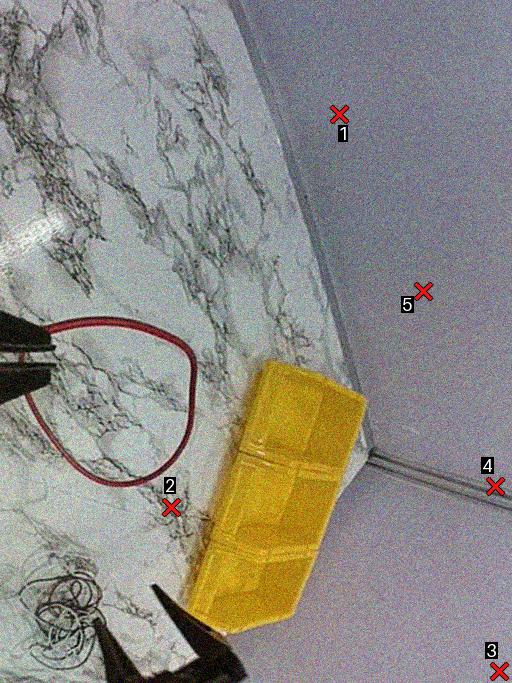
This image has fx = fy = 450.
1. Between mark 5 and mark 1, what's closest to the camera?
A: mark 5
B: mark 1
B: mark 1
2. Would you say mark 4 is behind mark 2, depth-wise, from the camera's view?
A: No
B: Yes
B: Yes
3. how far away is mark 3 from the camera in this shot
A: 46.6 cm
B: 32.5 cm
A: 46.6 cm
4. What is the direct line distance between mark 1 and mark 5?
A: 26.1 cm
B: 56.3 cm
A: 26.1 cm
